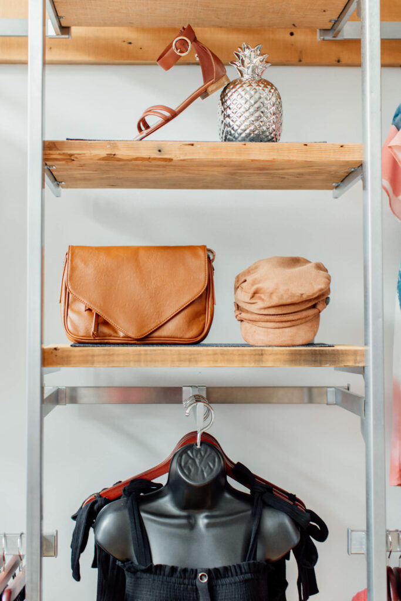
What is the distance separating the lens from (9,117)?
132 cm

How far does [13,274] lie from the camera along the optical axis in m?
1.30

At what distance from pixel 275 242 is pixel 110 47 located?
0.70 metres

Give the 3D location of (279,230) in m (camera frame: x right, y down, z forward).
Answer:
(0.22, -0.19, 1.33)

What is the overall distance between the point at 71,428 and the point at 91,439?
64 millimetres

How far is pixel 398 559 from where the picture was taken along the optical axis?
1292 mm

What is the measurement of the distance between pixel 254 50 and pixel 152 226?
1.65 ft

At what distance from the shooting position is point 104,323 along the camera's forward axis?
99 cm

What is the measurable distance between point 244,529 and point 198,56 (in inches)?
38.9

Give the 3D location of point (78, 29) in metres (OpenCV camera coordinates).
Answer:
(-0.33, -0.74, 1.30)

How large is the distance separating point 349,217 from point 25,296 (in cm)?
92

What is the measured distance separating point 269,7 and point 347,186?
0.45m

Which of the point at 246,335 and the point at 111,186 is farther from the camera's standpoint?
the point at 111,186

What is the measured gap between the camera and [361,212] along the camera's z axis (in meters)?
1.34

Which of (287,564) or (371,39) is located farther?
(287,564)

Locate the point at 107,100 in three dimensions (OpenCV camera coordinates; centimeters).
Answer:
(-26, -56, 132)

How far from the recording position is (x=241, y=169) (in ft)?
3.37

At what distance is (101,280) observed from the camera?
100cm

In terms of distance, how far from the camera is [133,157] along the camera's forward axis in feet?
3.13

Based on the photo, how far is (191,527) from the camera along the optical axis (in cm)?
90
